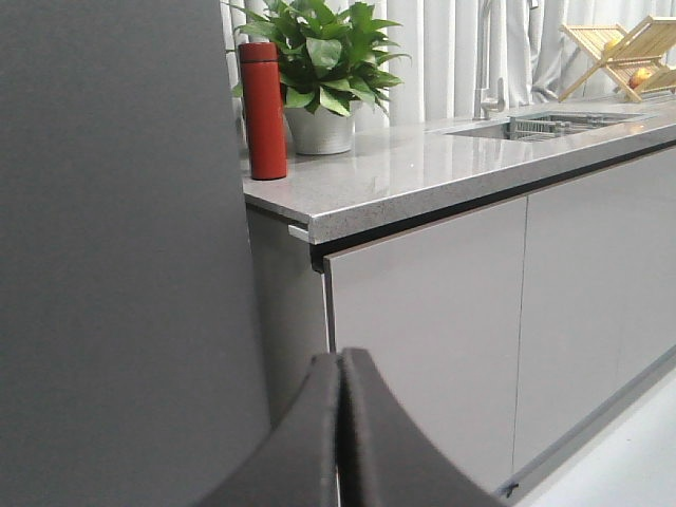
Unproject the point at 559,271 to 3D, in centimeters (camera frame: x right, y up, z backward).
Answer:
(50.9, -6.9, -118.6)

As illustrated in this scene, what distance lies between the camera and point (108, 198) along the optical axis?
1.895ft

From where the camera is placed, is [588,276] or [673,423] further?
[673,423]

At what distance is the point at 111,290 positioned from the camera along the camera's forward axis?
0.601m

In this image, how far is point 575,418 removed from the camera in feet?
4.717

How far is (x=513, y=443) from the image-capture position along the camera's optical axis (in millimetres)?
1252

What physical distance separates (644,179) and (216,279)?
118.0 cm

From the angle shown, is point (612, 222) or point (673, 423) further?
point (673, 423)

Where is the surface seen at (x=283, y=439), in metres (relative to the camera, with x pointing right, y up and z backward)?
(-0.008, -0.030, -0.078)

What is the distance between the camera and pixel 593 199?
120.1 cm

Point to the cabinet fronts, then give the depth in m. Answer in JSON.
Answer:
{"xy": [423, 329], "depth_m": 0.934}

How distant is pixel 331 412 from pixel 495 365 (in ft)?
3.655

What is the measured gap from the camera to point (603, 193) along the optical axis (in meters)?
1.228

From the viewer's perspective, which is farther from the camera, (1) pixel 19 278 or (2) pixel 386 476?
(1) pixel 19 278

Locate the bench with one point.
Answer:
(423, 173)

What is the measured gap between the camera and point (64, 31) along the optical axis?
0.521 m

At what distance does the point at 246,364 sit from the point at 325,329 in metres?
0.128

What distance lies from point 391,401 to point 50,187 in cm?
54.9

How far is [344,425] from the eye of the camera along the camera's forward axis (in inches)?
3.48
